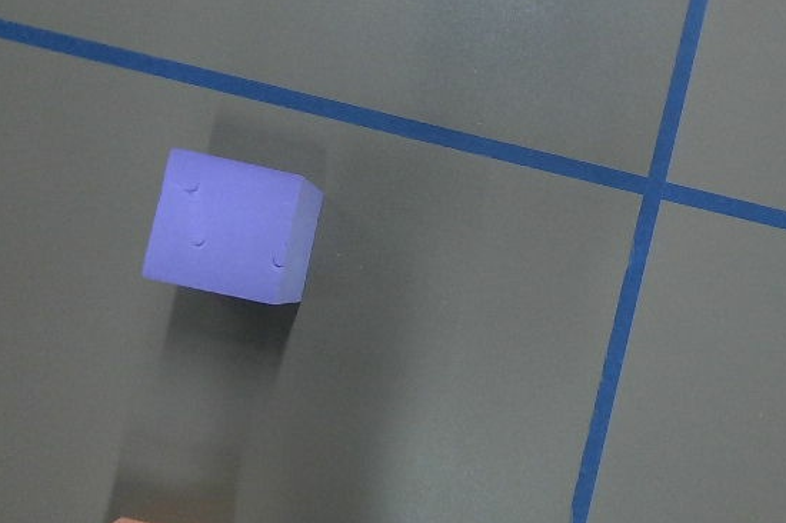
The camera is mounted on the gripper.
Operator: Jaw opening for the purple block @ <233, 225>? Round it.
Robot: 7 cm.
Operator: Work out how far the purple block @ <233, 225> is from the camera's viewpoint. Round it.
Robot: 30 cm.
